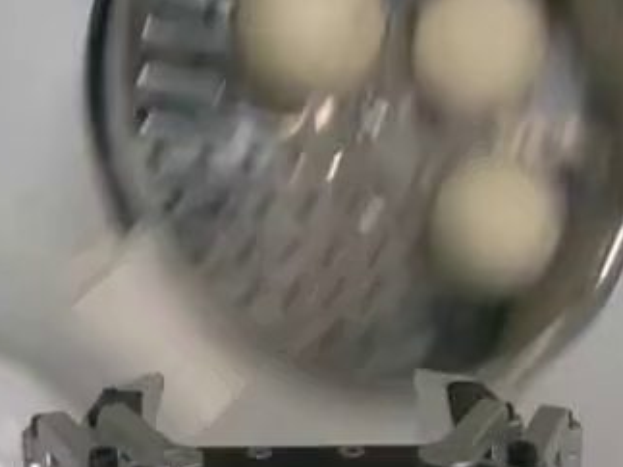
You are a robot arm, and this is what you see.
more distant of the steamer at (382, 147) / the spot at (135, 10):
The steamer at (382, 147).
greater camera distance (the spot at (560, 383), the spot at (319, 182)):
The spot at (560, 383).
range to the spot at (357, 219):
13.9 inches.
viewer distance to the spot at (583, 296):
13.1 inches.
